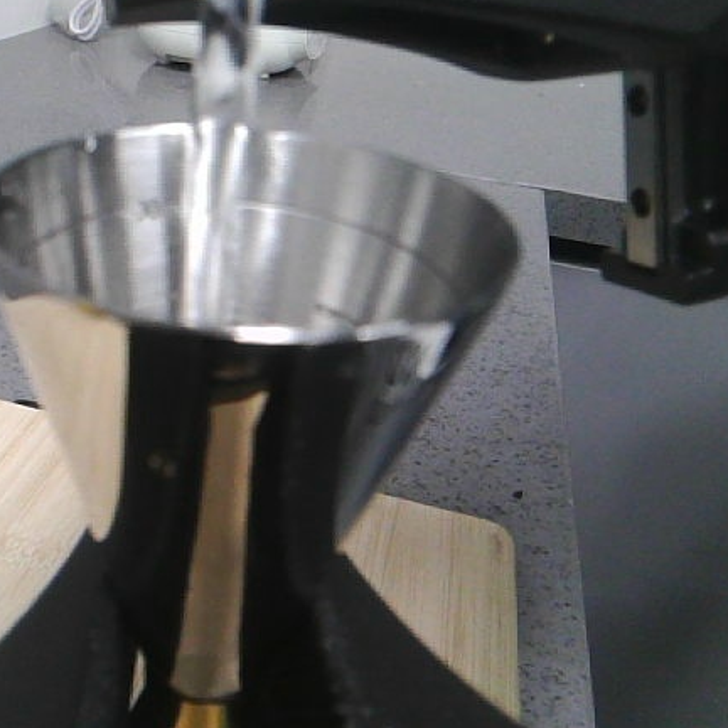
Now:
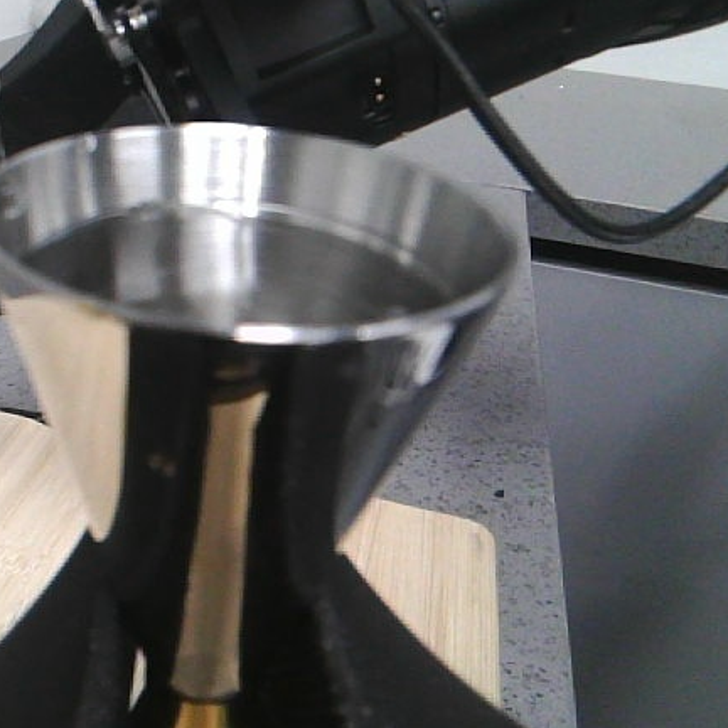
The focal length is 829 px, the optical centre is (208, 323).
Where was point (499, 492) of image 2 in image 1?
[518, 493]
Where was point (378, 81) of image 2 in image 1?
moved
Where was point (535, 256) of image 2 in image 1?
[553, 256]
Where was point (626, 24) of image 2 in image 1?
moved
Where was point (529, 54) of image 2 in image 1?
moved
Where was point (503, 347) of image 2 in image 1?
[521, 348]
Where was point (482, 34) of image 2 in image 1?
moved
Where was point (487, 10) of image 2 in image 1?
moved
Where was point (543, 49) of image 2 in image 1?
moved
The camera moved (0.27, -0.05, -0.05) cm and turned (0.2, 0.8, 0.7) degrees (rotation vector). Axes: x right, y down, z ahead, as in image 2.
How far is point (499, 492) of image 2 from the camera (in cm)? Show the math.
Match in image 1: (518, 493)
Lens distortion: small
Without the rotation = (518, 493) rotated by (-0.2, -0.8, -0.7) degrees = (507, 491)
Disparity in x = 507 − 499 = 8 px, too small to triangulate
Estimated depth ≈ 34.0 cm
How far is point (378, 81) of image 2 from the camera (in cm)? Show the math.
Match in image 1: it moved, so can't triangulate
Estimated depth ≈ 21.7 cm
